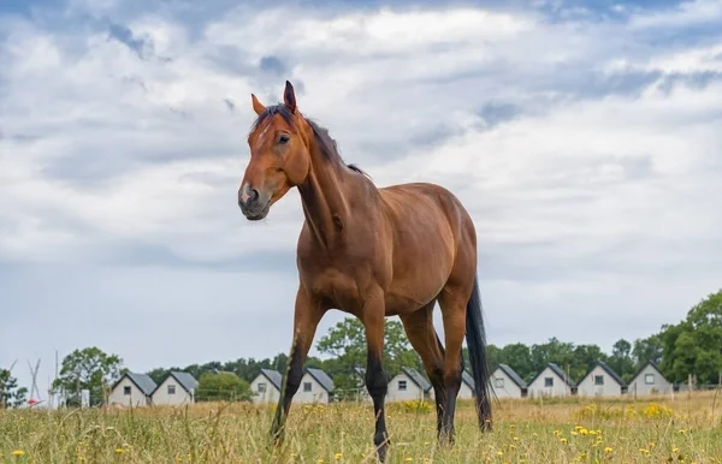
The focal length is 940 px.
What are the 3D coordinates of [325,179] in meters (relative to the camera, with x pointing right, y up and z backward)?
(-0.30, 0.44, -7.83)

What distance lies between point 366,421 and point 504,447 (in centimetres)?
324

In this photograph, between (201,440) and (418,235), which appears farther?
(418,235)

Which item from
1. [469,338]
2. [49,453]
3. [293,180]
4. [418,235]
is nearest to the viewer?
[49,453]

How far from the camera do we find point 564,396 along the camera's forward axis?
5772cm

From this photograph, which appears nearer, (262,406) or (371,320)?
(371,320)

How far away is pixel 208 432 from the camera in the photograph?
18.9 ft

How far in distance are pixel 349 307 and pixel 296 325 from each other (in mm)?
463

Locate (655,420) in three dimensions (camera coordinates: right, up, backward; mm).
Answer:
(4281, -2740, -13656)

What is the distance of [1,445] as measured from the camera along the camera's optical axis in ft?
22.6

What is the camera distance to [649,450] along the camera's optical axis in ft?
24.9

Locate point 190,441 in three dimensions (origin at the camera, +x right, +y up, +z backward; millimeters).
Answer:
(-841, -1037, -4637)

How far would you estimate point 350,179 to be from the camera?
818cm

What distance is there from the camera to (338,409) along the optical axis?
30.1 feet

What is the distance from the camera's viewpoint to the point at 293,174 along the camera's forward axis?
7.39 metres

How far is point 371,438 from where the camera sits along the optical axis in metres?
8.80

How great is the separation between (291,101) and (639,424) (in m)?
5.99

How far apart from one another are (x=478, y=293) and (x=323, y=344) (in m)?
58.8

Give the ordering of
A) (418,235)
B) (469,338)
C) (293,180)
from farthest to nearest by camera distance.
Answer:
1. (469,338)
2. (418,235)
3. (293,180)

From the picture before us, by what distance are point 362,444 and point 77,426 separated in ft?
7.85

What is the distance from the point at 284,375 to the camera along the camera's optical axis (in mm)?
5824

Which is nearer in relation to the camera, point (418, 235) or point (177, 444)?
point (177, 444)

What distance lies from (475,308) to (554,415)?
315 inches
